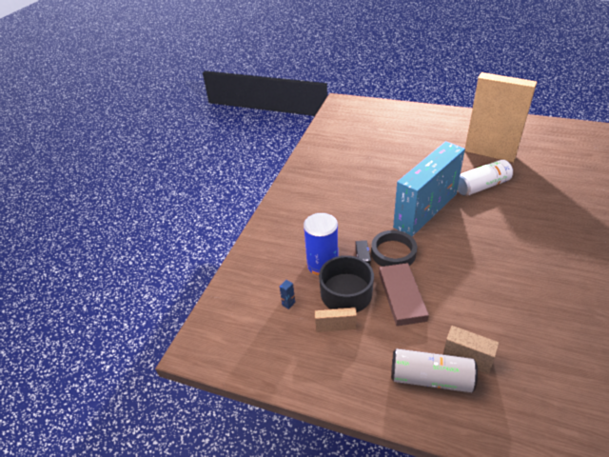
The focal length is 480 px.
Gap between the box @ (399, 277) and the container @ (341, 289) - 2.4 centimetres
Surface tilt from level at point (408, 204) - 90 deg
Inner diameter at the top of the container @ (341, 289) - 9.6 centimetres
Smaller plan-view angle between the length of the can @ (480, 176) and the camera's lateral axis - 25 deg
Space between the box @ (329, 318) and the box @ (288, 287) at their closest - 6.4 centimetres
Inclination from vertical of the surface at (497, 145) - 0 deg
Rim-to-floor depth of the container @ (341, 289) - 4.8 centimetres
